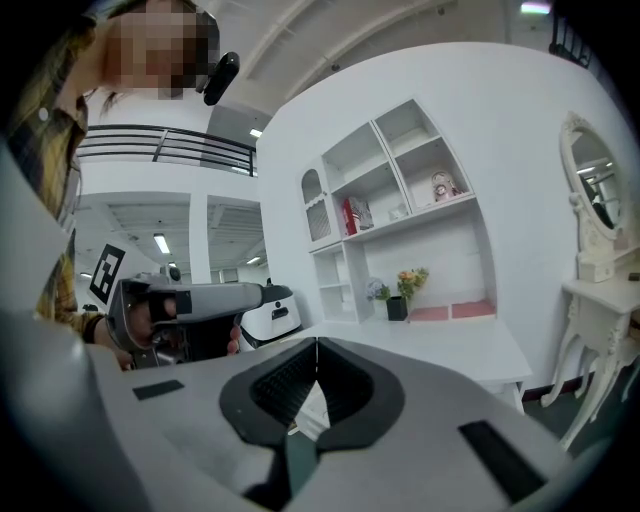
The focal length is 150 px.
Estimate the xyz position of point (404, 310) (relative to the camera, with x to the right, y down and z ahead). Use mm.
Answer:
(448, 272, 722)

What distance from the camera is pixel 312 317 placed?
141.5 cm

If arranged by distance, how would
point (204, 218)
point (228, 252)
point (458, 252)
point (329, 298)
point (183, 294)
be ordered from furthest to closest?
point (228, 252) > point (204, 218) > point (329, 298) > point (458, 252) > point (183, 294)

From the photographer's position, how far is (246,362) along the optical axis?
0.225ft

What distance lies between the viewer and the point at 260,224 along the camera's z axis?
10.486ft

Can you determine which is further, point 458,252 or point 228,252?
point 228,252

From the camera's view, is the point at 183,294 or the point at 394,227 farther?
the point at 394,227

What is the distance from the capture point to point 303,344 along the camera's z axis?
0.10m

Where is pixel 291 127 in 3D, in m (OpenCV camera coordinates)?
(-0.361, -1.655, 1.524)

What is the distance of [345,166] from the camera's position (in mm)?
1053

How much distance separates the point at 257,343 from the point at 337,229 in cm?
98.7

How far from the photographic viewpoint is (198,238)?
4.724 feet

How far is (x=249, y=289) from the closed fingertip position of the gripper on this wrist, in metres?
0.07

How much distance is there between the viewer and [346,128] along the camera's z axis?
1.01m

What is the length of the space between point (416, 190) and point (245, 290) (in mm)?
994

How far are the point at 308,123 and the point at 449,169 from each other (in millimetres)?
1487

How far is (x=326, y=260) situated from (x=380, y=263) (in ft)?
1.26

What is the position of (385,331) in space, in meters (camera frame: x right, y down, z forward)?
(0.308, 0.342, 0.644)

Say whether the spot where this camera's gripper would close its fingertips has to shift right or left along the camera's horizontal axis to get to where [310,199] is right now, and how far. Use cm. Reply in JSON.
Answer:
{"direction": "left", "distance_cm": 6.3}

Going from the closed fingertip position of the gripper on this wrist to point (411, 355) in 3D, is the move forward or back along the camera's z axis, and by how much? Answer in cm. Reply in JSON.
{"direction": "forward", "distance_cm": 30.1}

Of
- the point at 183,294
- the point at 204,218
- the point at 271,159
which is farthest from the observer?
the point at 271,159

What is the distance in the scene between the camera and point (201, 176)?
1511mm

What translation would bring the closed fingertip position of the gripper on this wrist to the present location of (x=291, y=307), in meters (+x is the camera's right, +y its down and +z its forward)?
(-0.245, 0.369, 1.172)

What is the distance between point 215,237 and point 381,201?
3744 mm

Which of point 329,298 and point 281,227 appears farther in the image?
point 281,227

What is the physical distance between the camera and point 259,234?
12.315 ft

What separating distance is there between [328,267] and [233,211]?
7.310 ft
